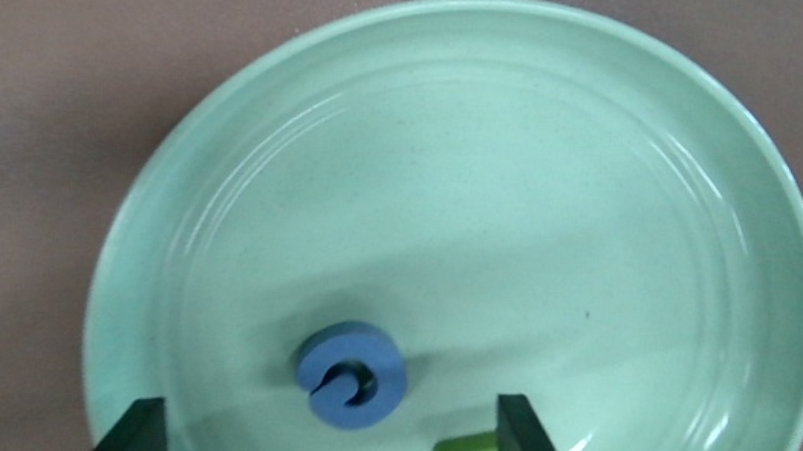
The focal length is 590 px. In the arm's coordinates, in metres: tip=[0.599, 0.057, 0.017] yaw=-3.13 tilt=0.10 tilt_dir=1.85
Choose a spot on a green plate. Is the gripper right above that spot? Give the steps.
Green plate: at (508, 182)
Spot straight below the gripper: (332, 388)
Offset right in the picture ≈ 0.052 m
Offset up in the picture ≈ 0.059 m
Picture right, in the arm's axes = (cos(yaw), sin(yaw)) = (cos(-3.13), sin(-3.13)) = (-1.000, -0.012)
Picture up, in the arm's axes = (-sin(yaw), cos(yaw)) = (0.012, -1.000)
Move = offset right · picture right + offset up · picture up = 0.052 · (-1.000, -0.012) + 0.059 · (0.012, -1.000) = (-0.051, -0.060) m
Goal = tip + move = (0.599, 0.057) + (-0.051, -0.060) = (0.548, -0.003) m
Distance to move = √((-0.051)² + (-0.060)²) = 0.079 m
Lined up (within 0.02 m)? 0.079 ≥ 0.02, so no
